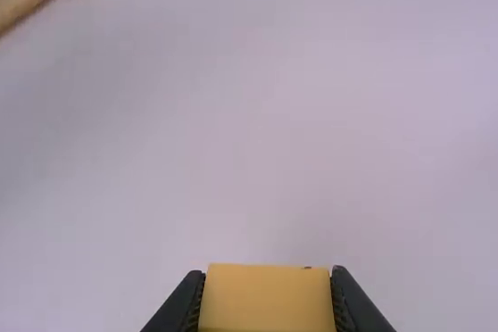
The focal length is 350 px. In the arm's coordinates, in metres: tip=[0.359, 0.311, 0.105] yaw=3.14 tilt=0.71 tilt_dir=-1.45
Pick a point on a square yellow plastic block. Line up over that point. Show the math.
Square yellow plastic block: pixel (266, 316)
Where the gripper would land: (265, 288)
Gap right in the picture ≈ 0.002 m
Gap up in the picture ≈ -0.004 m
Picture right, in the arm's axes = (cos(yaw), sin(yaw)) = (cos(3.14), sin(3.14)) = (-1.000, 0.002)
Picture up, in the arm's axes = (-sin(yaw), cos(yaw)) = (-0.002, -1.000)
Move = gap right × picture right + gap up × picture up = 0.002 × (-1.000, 0.002) + (-0.004) × (-0.002, -1.000) = (-0.002, 0.004) m
Goal = tip + move = (0.359, 0.311) + (-0.002, 0.004) = (0.357, 0.315) m
Length of the move = √((-0.002)² + 0.004²) = 0.004 m
Already lined up (within 0.02 m)? 0.004 < 0.02, so yes
